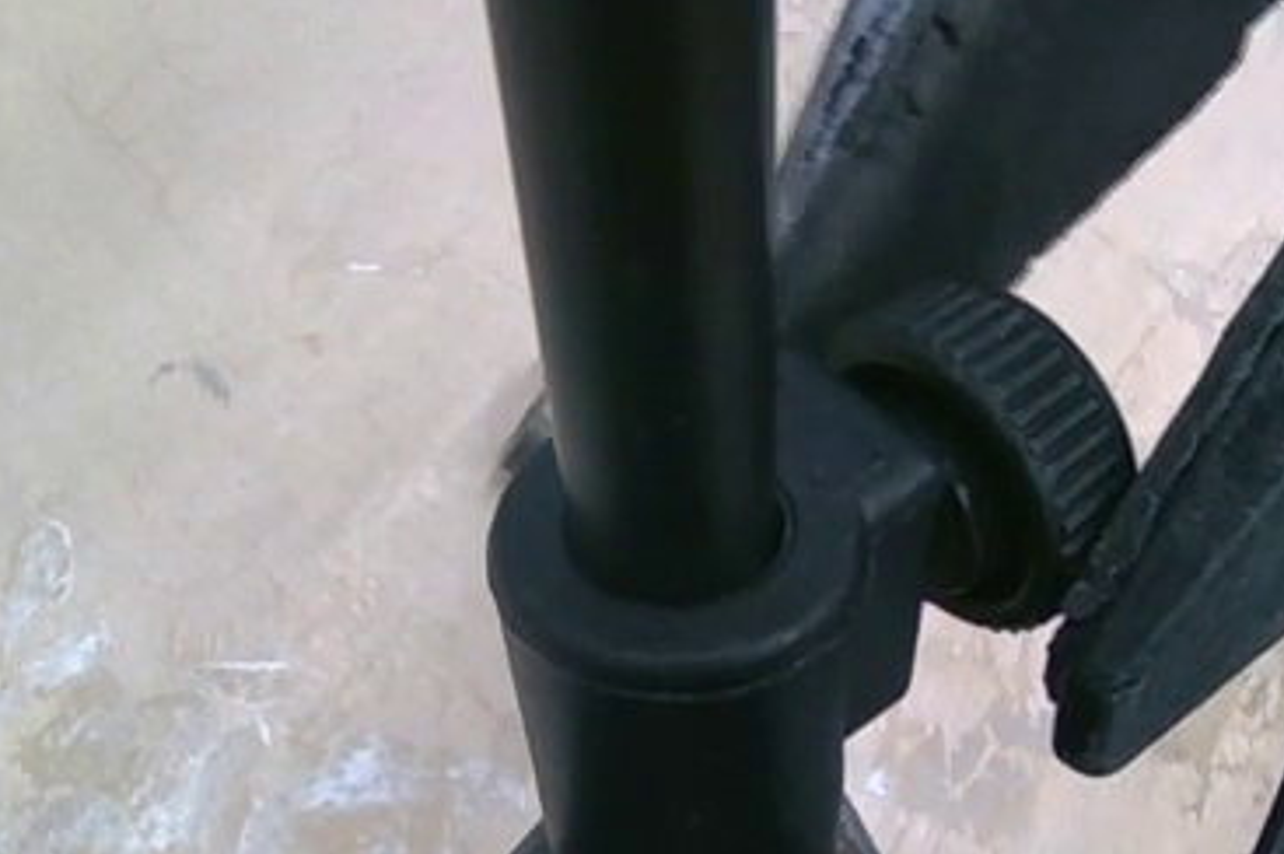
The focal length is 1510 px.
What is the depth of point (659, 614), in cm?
7.4
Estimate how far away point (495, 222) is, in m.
0.43
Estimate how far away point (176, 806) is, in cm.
34.9
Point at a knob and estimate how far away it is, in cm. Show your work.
Location: (1009, 428)
Edge pixels: (930, 287), (1066, 590)
Apparent size = √((1066 - 930)² + (590 - 287)²) = 332 px
True size ≈ 2.0 cm
Depth = focal length × true size / apparent size = 1510 × 2.0 / 332 = 9.1 cm
